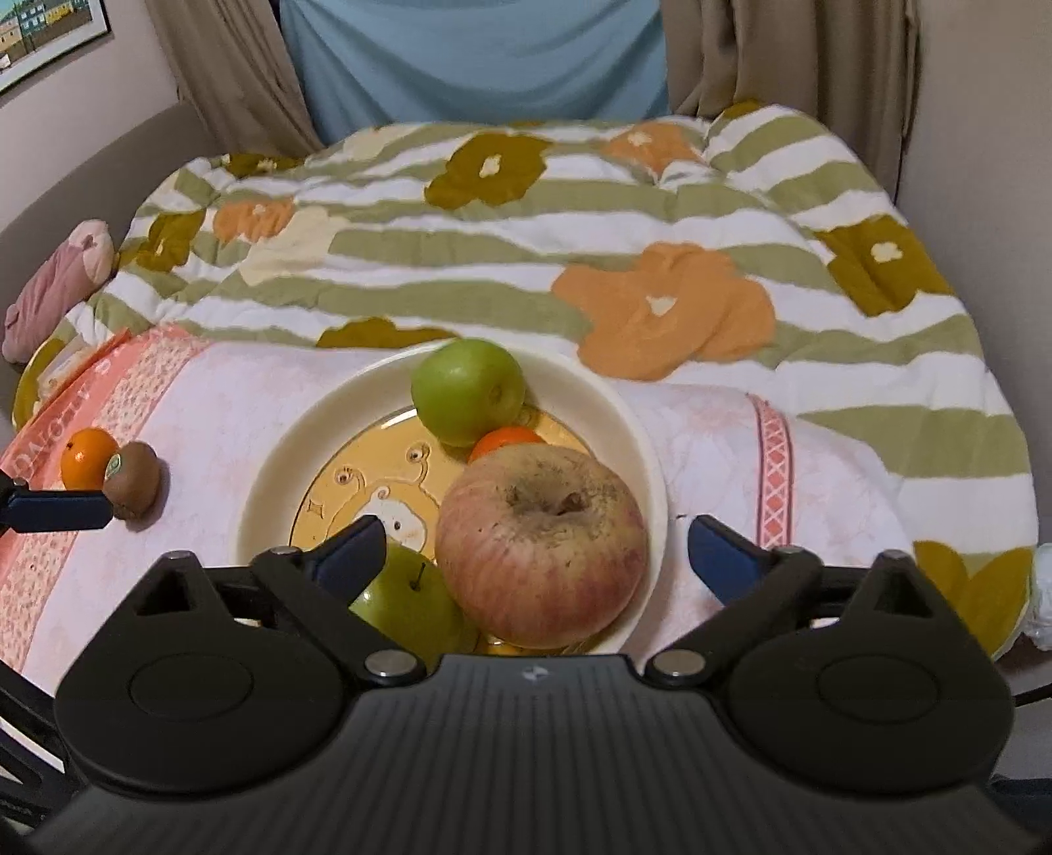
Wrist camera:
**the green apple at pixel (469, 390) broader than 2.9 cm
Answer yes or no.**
yes

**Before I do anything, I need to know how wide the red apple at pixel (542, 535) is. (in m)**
0.062 m

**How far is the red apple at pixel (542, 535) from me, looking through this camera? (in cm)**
13.1 cm

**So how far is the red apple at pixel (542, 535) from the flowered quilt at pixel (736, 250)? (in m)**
0.595 m

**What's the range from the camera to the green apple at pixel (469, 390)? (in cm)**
21.9 cm

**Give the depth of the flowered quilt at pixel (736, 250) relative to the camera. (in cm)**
60.1 cm

